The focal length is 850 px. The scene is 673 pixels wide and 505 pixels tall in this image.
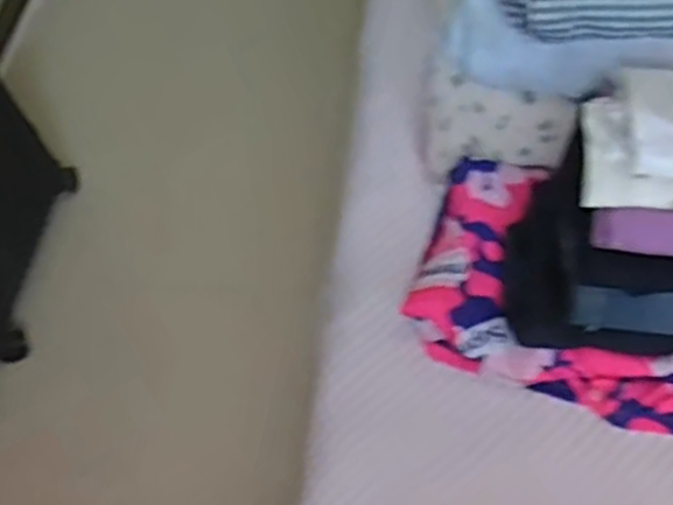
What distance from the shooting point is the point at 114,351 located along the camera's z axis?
1636mm

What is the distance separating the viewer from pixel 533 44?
1020 mm

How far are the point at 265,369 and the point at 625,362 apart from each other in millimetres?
834

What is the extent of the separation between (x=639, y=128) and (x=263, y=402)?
0.997 meters

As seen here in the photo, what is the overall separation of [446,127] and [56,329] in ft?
2.801

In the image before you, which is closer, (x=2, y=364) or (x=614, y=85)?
(x=614, y=85)

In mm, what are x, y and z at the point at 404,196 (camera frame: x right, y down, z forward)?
(94, -76, 1159)

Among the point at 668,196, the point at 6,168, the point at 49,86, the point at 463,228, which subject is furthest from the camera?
the point at 49,86

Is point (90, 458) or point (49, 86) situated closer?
point (90, 458)

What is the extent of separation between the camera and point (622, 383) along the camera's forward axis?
0.976m

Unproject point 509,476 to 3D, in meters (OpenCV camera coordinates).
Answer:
(0.194, 0.252, 0.930)

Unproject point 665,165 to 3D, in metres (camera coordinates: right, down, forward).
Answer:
(0.352, -0.094, 0.876)

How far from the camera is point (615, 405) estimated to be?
972 mm

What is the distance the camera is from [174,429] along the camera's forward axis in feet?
5.376

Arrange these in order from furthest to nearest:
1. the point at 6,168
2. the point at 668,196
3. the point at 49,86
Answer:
the point at 49,86 → the point at 6,168 → the point at 668,196

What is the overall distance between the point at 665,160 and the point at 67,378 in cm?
115.7

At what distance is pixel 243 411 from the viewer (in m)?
1.653

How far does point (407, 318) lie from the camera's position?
3.423 feet

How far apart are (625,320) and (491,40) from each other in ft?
1.267

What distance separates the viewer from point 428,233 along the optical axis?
1115 mm

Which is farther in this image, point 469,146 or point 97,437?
point 97,437

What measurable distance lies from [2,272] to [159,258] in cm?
25.7

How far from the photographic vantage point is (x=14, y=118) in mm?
1524
